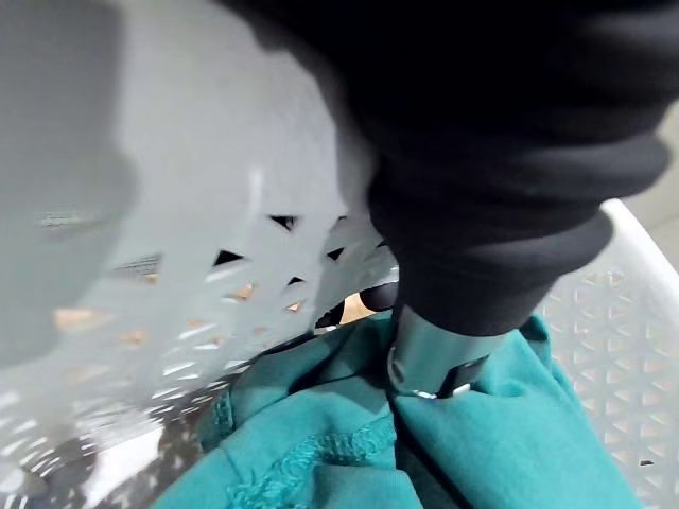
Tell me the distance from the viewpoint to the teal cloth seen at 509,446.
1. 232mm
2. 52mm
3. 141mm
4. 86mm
4
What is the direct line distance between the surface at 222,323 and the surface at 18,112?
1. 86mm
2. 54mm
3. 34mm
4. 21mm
2
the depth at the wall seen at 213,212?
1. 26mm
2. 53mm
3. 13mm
2
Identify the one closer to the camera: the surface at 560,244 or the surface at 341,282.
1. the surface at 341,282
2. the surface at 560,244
2
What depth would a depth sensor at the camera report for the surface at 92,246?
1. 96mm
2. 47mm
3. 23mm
2
